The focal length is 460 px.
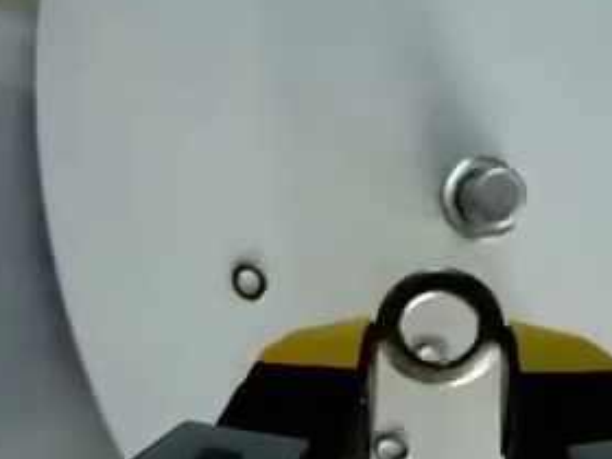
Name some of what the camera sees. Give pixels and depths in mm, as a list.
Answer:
- large washer [438,324]: 199 mm
- bolt [481,193]: 132 mm

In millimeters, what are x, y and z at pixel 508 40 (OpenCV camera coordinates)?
(92, -86, 185)

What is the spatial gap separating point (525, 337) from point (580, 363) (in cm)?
1.6

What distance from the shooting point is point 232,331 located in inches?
8.88

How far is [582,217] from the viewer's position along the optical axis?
180mm

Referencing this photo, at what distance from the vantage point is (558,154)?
18.2 cm

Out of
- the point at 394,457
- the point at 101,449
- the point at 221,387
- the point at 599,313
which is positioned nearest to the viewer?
the point at 599,313

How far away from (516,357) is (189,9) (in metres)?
0.230

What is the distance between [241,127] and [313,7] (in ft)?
0.226

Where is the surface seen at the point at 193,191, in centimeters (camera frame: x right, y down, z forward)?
(-5.7, -1.7, 22.9)

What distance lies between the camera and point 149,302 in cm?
23.9

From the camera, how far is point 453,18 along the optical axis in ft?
0.630

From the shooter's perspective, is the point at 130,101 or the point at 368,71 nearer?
the point at 368,71

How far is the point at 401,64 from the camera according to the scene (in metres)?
0.199

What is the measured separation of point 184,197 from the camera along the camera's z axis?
0.757ft

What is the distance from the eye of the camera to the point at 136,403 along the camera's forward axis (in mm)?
245

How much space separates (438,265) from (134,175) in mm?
161

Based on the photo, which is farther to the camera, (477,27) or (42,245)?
(42,245)
